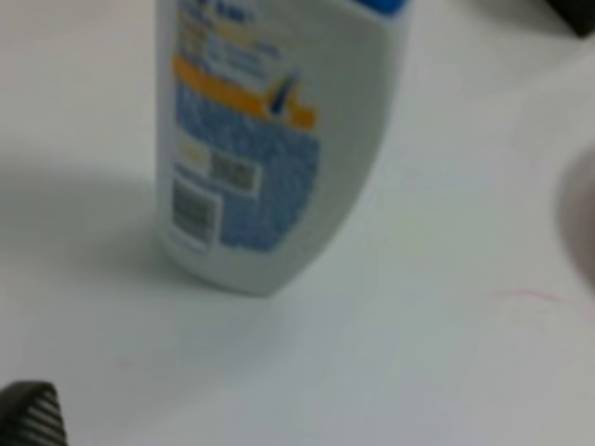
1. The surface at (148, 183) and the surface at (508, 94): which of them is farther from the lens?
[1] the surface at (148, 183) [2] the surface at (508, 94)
[2]
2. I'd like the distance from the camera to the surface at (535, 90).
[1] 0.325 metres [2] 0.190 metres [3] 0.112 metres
[1]
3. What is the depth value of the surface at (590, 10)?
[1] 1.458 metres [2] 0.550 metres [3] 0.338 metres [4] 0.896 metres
[3]
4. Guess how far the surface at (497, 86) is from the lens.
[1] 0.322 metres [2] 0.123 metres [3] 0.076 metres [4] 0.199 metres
[1]
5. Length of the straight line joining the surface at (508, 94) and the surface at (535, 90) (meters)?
0.012 metres
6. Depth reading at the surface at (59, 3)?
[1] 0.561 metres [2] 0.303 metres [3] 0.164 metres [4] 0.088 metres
[2]
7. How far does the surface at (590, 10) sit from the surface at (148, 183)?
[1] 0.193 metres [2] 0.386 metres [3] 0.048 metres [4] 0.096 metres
[1]
